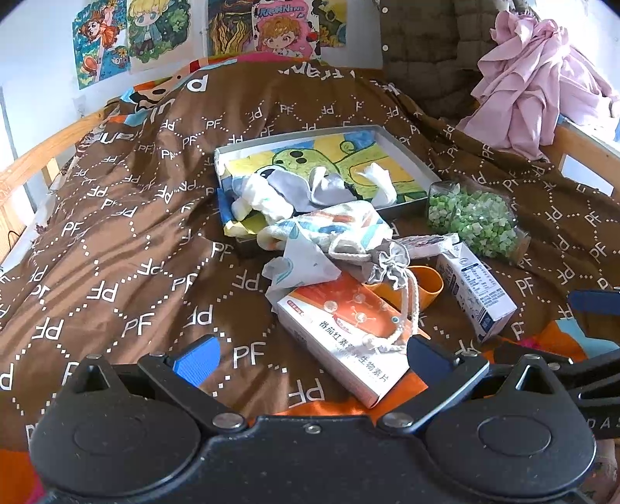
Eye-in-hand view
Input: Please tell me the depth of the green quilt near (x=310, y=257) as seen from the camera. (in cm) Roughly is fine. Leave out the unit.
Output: no green quilt in view
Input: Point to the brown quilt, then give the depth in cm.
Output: (x=116, y=240), 29 cm
